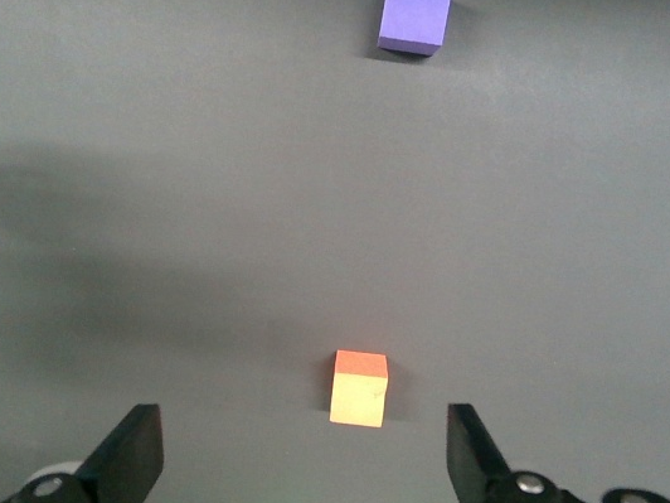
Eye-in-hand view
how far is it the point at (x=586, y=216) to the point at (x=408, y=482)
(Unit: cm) 39.7 cm
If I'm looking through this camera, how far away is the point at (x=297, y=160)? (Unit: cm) 55.3 cm
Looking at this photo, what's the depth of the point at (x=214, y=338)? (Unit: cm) 60.4 cm
